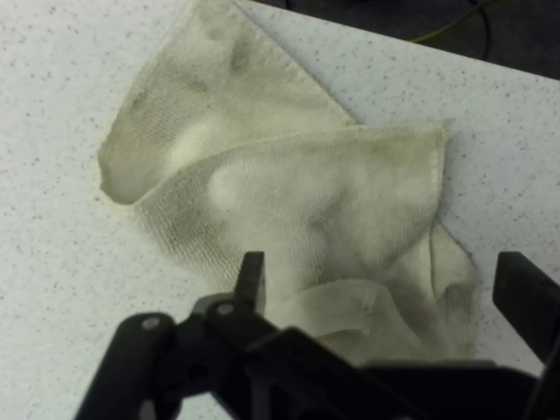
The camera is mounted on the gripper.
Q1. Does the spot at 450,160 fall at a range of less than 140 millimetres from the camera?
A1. no

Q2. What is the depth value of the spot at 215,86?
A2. I'd say 209 millimetres.

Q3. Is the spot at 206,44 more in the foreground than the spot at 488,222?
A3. yes

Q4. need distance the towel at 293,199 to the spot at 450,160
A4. It comes to 87 millimetres.

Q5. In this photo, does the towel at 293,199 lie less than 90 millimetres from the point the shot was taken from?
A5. no

